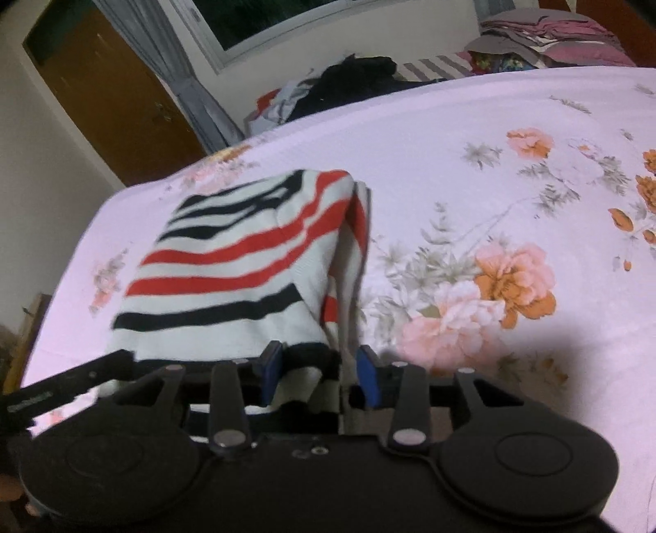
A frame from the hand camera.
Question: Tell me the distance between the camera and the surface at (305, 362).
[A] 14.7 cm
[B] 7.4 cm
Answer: [A] 14.7 cm

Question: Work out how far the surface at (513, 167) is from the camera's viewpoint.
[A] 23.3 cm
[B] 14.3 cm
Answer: [A] 23.3 cm

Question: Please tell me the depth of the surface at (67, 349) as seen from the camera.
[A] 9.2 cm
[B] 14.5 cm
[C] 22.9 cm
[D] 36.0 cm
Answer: [D] 36.0 cm

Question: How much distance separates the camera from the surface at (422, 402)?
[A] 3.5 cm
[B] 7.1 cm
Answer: [B] 7.1 cm

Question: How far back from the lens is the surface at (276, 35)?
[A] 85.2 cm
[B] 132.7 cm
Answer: [B] 132.7 cm

